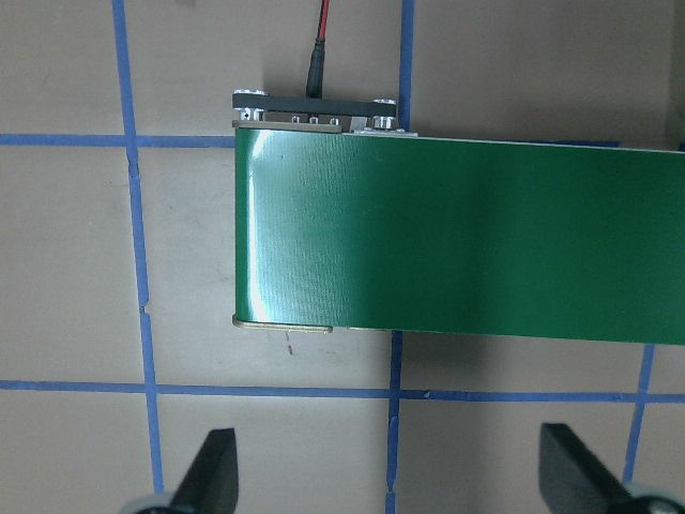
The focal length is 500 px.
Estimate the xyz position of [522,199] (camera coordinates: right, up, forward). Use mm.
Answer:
(134, 45, 374)

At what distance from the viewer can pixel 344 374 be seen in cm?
48.5

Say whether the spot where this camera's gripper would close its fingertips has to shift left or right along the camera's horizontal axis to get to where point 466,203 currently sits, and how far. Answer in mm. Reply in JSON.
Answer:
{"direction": "right", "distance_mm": 79}

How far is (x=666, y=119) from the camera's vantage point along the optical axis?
426 mm

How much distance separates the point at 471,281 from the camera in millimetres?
387

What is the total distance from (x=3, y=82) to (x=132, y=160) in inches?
4.94

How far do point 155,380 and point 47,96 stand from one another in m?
0.277

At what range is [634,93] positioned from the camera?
42.2 centimetres

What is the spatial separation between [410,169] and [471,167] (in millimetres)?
45

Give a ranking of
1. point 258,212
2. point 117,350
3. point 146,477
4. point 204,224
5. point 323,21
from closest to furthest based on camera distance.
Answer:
point 258,212, point 323,21, point 204,224, point 117,350, point 146,477

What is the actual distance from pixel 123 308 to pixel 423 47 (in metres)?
0.361

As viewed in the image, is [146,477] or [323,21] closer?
[323,21]

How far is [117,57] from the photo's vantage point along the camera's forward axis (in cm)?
42.2

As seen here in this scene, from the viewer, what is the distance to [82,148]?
44.0cm

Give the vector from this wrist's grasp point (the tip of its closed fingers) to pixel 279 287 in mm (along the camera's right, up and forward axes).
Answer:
(-64, 35, 230)

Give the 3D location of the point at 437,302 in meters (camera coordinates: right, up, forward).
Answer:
(0.072, -0.034, 0.391)

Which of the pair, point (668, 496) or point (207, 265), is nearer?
point (207, 265)

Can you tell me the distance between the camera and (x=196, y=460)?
0.414 ft

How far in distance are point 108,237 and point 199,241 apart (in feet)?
0.276

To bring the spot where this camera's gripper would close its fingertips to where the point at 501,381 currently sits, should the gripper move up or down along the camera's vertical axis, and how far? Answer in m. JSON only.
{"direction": "down", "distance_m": 0.062}

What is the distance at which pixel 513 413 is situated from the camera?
19.38 inches

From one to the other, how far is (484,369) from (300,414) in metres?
0.187

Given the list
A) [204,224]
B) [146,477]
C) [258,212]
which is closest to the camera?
[258,212]

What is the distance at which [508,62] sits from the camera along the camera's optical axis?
1.371ft

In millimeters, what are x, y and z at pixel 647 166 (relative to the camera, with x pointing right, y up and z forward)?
(224, 69, 367)

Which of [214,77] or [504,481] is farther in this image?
[504,481]

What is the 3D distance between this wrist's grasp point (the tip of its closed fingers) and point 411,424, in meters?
0.357
